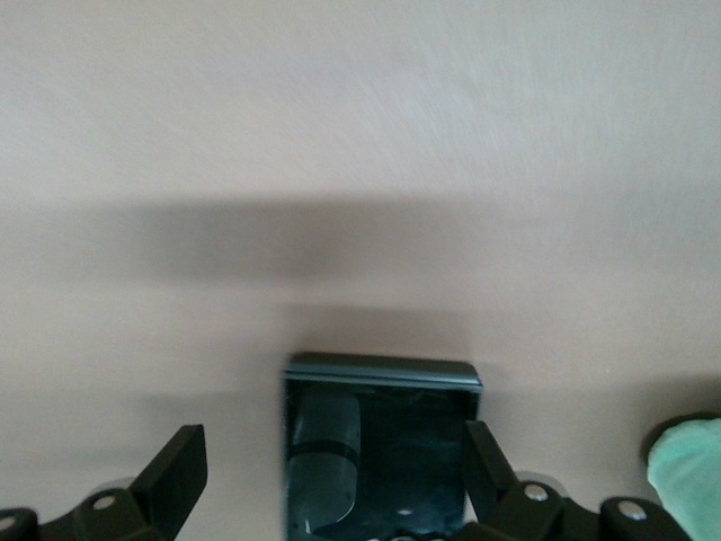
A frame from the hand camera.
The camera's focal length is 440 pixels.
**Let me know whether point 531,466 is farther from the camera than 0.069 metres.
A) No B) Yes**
B

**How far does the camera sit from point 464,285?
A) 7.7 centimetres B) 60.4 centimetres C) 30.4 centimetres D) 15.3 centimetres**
D

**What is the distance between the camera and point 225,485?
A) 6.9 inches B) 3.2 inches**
A

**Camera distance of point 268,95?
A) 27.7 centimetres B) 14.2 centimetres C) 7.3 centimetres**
B

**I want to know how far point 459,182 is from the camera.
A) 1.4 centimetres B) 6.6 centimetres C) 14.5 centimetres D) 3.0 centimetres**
C

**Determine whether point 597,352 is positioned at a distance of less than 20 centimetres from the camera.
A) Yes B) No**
A

